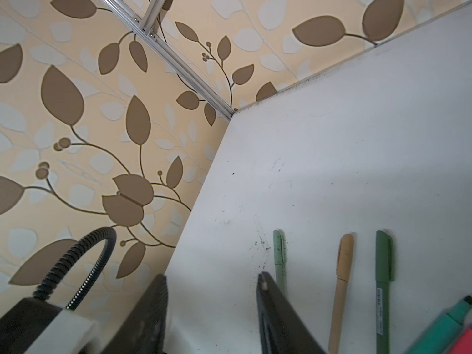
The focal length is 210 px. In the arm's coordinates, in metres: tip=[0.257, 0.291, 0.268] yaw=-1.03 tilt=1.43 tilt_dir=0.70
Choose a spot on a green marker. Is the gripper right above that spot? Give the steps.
Green marker: at (440, 326)
Going straight down, the gripper lands: below the image
Gap right in the image ≈ 0.042 m
Gap up in the image ≈ 0.026 m
Image right, in the arm's axes = (cos(yaw), sin(yaw)) = (cos(-1.03), sin(-1.03)) = (0.515, -0.857)
Image up, in the arm's axes = (-sin(yaw), cos(yaw)) = (0.857, 0.515)
Move = gap right * image right + gap up * image up = 0.042 * (0.515, -0.857) + 0.026 * (0.857, 0.515) = (0.044, -0.023) m
New position = tip + move = (0.257, 0.291) + (0.044, -0.023) = (0.301, 0.268) m
Length of the move = sqrt(0.044^2 + (-0.023)^2) = 0.050 m
Lined up (within 0.02 m)? 0.050 >= 0.02, so no
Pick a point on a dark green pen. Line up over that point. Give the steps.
Dark green pen: at (384, 275)
Going straight down, the gripper lands: below the image
Gap right in the image ≈ 0.023 m
Gap up in the image ≈ 0.079 m
Image right, in the arm's axes = (cos(yaw), sin(yaw)) = (cos(-1.03), sin(-1.03)) = (0.515, -0.857)
Image up, in the arm's axes = (-sin(yaw), cos(yaw)) = (0.857, 0.515)
Move = gap right * image right + gap up * image up = 0.023 * (0.515, -0.857) + 0.079 * (0.857, 0.515) = (0.080, 0.021) m
New position = tip + move = (0.257, 0.291) + (0.080, 0.021) = (0.337, 0.312) m
Length of the move = sqrt(0.080^2 + 0.021^2) = 0.083 m
Lined up already (within 0.02 m)? 0.083 >= 0.02, so no
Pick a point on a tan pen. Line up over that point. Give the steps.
Tan pen: at (342, 281)
Going straight down, the gripper lands: below the image
Gap right in the image ≈ -0.026 m
Gap up in the image ≈ 0.088 m
Image right, in the arm's axes = (cos(yaw), sin(yaw)) = (cos(-1.03), sin(-1.03)) = (0.515, -0.857)
Image up, in the arm's axes = (-sin(yaw), cos(yaw)) = (0.857, 0.515)
Move = gap right * image right + gap up * image up = -0.026 * (0.515, -0.857) + 0.088 * (0.857, 0.515) = (0.062, 0.068) m
New position = tip + move = (0.257, 0.291) + (0.062, 0.068) = (0.319, 0.359) m
Length of the move = sqrt(0.062^2 + 0.068^2) = 0.092 m
Lined up already (within 0.02 m)? 0.092 >= 0.02, so no
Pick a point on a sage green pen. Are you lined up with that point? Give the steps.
Sage green pen: at (279, 258)
Going straight down, the gripper lands: below the image
Gap right in the image ≈ -0.103 m
Gap up in the image ≈ 0.148 m
Image right, in the arm's axes = (cos(yaw), sin(yaw)) = (cos(-1.03), sin(-1.03)) = (0.515, -0.857)
Image up, in the arm's axes = (-sin(yaw), cos(yaw)) = (0.857, 0.515)
Move = gap right * image right + gap up * image up = -0.103 * (0.515, -0.857) + 0.148 * (0.857, 0.515) = (0.074, 0.164) m
New position = tip + move = (0.257, 0.291) + (0.074, 0.164) = (0.331, 0.455) m
Length of the move = sqrt(0.074^2 + 0.164^2) = 0.180 m
Lined up (within 0.02 m)? 0.180 >= 0.02, so no
